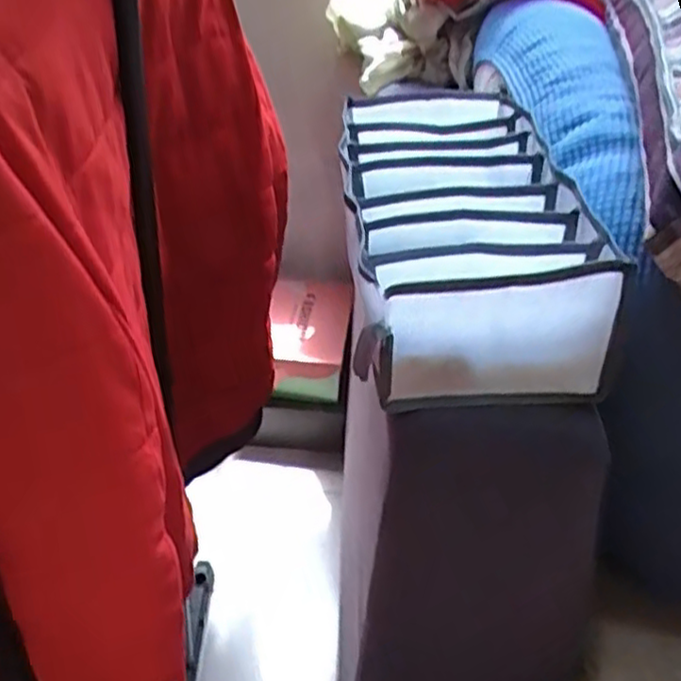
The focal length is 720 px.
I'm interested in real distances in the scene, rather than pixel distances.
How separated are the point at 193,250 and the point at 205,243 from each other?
1.4cm

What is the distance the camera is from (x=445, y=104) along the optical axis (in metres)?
0.814

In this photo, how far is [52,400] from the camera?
444 millimetres

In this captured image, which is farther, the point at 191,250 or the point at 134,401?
the point at 191,250

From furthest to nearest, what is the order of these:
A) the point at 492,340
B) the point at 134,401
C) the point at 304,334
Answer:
1. the point at 304,334
2. the point at 492,340
3. the point at 134,401

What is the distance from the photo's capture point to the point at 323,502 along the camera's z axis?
4.484ft

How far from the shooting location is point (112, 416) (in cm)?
45.1

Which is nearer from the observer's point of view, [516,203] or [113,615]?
[113,615]

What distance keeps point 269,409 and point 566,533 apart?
0.875 meters

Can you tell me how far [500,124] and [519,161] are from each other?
119 millimetres

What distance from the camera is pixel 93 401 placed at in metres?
0.442

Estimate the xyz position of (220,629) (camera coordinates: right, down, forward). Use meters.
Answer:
(-0.220, 0.529, 1.322)

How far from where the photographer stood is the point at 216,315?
83.7cm

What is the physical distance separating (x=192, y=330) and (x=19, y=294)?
1.485ft

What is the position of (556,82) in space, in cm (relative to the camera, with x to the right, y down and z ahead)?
(23.5, -28.0, 78.5)

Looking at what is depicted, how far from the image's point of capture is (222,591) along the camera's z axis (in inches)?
52.70

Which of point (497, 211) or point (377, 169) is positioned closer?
point (497, 211)

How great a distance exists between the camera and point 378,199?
24.16 inches

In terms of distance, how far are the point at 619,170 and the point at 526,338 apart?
0.662 feet

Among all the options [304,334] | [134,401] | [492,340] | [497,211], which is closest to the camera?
[134,401]

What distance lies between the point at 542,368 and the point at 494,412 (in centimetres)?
5.2

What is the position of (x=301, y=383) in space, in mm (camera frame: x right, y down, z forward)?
(-77, 84, 1416)

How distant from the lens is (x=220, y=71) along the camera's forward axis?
28.77 inches
